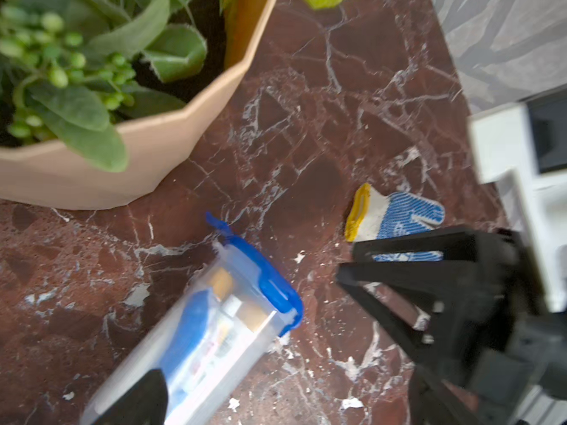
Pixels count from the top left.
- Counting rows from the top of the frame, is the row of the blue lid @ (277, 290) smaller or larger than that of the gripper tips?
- The row number is smaller for the blue lid @ (277, 290).
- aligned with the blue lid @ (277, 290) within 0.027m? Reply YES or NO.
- NO
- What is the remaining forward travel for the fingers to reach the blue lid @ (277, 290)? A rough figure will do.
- Close to 4in.
